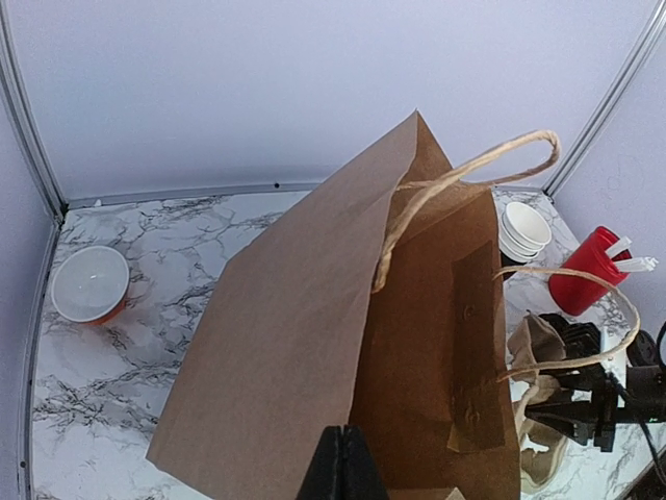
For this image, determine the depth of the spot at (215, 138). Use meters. approx. 0.536 meters
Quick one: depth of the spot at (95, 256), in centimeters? approx. 41.0 centimeters
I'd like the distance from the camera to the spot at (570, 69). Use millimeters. approx. 564 millimeters
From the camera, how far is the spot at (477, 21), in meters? approx. 0.463 meters
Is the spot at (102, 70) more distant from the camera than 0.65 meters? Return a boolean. false
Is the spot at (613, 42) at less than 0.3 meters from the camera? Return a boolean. false
